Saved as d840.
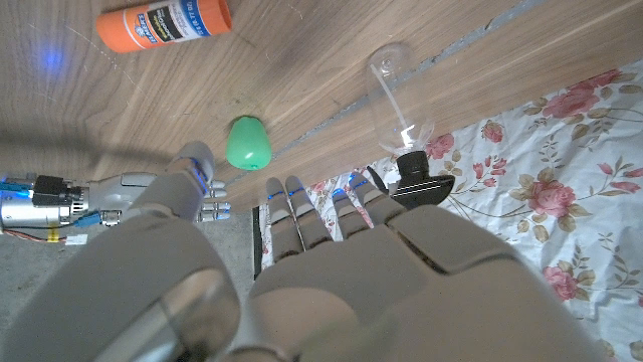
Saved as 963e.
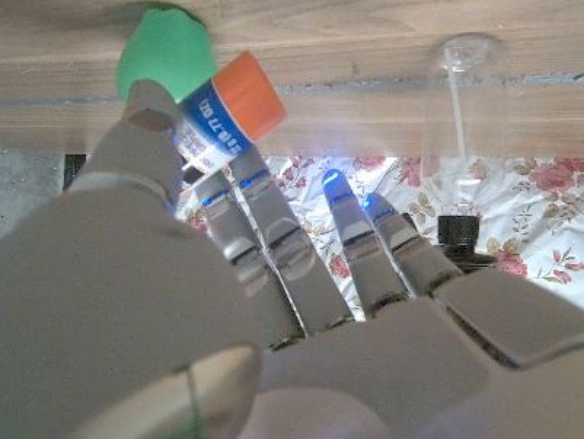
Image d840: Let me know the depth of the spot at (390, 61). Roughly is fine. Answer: Approximately 27 cm
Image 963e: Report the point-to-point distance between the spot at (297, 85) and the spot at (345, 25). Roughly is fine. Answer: Approximately 10 cm
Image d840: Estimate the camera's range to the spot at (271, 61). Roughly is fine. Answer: Approximately 26 cm
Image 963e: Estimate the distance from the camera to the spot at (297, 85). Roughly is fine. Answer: Approximately 34 cm
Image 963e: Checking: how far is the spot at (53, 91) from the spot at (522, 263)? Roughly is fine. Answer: Approximately 66 cm
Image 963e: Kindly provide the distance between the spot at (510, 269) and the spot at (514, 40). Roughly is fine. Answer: Approximately 35 cm
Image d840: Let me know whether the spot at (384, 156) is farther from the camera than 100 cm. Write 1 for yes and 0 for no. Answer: 0
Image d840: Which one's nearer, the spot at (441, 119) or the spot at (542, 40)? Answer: The spot at (542, 40)
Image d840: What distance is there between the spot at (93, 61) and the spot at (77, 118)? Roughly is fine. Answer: Approximately 13 cm
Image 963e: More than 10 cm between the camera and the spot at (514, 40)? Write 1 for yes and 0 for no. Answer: 1
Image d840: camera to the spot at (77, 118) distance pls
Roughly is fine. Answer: Approximately 31 cm
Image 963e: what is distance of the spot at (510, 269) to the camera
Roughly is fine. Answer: Approximately 46 cm
